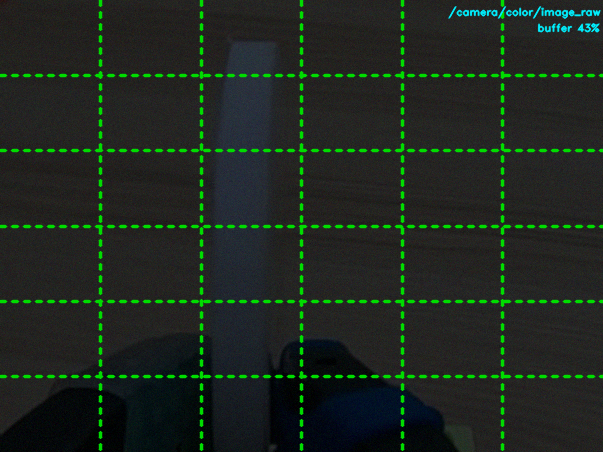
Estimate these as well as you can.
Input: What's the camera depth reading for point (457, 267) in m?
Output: about 0.298 meters
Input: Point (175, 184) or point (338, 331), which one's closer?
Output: point (338, 331)
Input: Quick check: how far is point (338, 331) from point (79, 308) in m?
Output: about 0.083 meters
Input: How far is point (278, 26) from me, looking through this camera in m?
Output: about 0.437 meters
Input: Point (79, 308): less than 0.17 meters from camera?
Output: no
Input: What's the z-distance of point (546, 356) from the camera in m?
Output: about 0.264 meters
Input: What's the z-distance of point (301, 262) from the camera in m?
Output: about 0.301 meters
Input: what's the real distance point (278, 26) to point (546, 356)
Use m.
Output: about 0.232 meters
